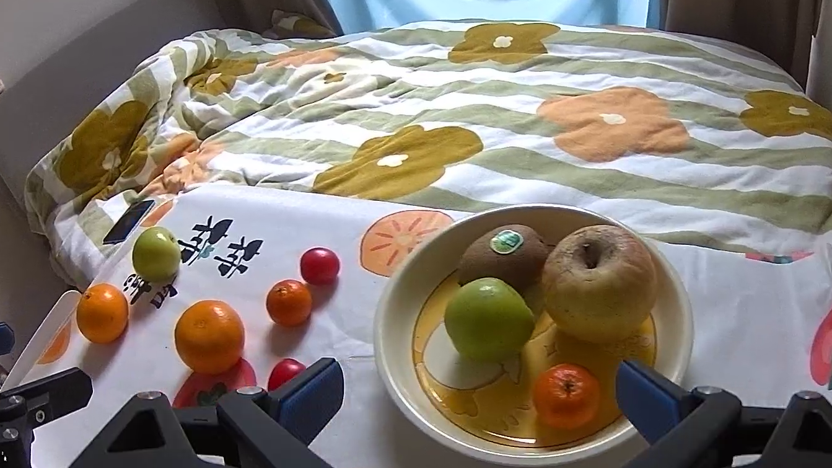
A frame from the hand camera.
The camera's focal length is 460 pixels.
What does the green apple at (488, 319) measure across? Approx. 5.0 centimetres.
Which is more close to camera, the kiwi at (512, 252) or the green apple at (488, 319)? The green apple.
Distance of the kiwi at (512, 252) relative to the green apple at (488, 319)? Approx. 6.1 centimetres.
